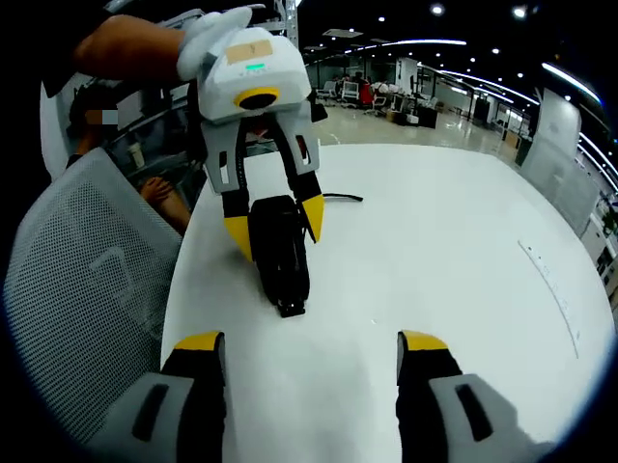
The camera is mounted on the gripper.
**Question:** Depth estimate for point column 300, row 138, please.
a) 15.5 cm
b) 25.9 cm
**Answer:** a) 15.5 cm

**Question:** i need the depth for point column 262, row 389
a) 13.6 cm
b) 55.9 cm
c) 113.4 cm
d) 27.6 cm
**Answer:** a) 13.6 cm

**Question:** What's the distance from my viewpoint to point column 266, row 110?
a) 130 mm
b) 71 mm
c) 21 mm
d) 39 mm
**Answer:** a) 130 mm

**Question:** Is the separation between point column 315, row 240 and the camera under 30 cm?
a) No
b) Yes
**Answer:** b) Yes

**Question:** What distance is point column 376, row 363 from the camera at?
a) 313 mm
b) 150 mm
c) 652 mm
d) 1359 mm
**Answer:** b) 150 mm

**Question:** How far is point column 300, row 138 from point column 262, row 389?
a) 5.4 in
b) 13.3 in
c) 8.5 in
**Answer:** c) 8.5 in

